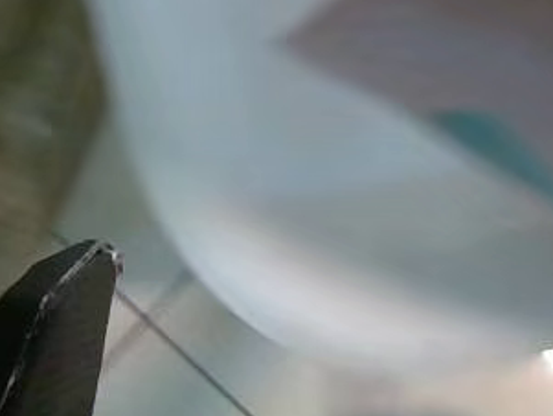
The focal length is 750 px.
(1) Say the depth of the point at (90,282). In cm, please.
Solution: The point at (90,282) sits about 10.2 centimeters away.
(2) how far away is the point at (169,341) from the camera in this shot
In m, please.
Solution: Approximately 0.699 meters.
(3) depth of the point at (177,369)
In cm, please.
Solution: The point at (177,369) sits about 69.6 centimeters away.
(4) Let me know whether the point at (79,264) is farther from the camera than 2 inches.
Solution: yes
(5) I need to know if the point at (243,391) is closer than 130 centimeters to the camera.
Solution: yes
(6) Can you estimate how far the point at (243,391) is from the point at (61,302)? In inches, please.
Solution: The distance is about 24.1 inches.
